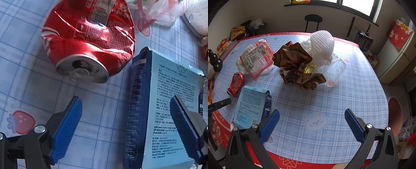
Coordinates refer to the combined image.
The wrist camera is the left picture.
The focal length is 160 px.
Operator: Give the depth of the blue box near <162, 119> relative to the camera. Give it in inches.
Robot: About 6.5 in from the camera.
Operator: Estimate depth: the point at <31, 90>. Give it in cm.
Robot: That's 15.0 cm.
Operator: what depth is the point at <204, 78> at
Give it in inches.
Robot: That's 8.2 in.
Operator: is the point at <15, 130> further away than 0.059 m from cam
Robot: yes
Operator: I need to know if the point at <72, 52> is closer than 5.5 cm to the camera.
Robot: no
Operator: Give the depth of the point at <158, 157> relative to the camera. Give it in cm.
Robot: Maybe 14.9 cm.
